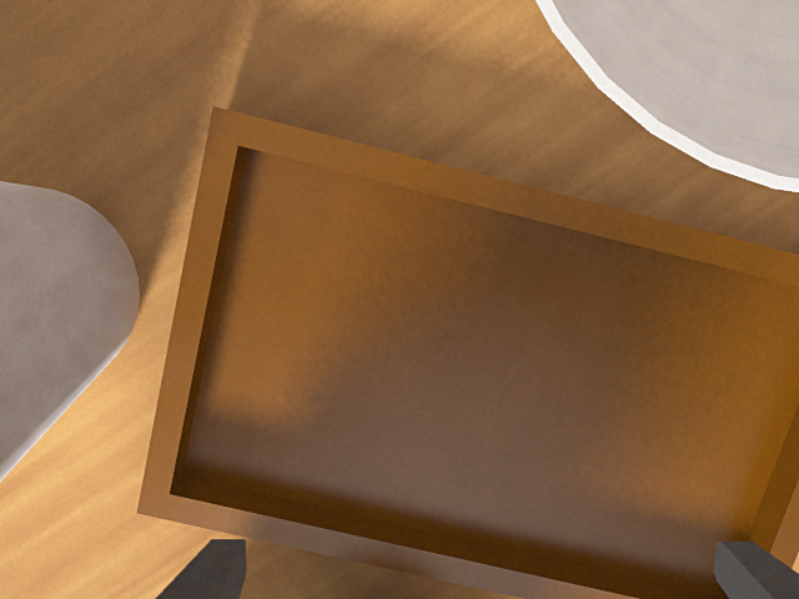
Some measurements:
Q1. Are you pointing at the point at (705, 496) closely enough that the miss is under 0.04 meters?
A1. No.

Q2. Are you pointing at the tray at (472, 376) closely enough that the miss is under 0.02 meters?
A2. Yes.

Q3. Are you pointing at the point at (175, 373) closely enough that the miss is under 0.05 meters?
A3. No.

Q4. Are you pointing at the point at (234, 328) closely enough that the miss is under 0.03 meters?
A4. No.

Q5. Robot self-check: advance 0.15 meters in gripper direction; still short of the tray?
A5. No.

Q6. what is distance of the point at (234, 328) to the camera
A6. Seen from the camera, the point at (234, 328) lies at a depth of 0.192 meters.

